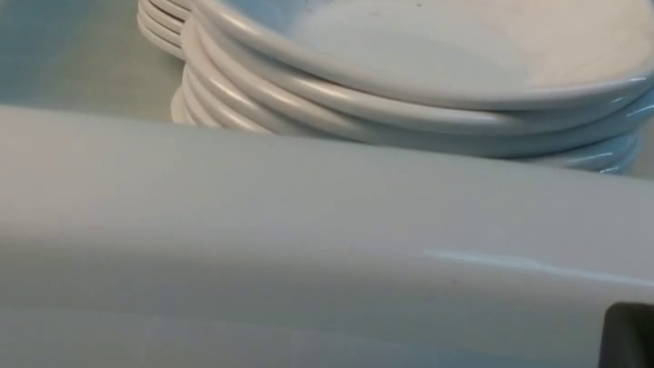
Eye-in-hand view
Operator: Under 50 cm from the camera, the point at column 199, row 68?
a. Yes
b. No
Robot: a
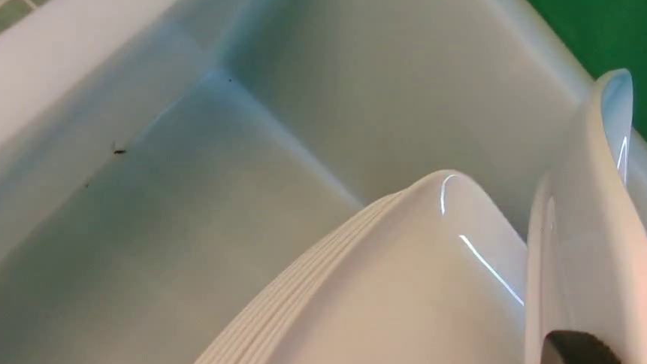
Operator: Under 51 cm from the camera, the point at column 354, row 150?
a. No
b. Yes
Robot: b
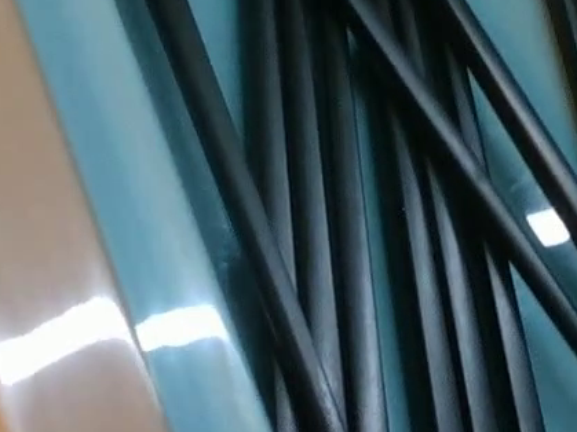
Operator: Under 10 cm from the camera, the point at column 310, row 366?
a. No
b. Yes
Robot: a
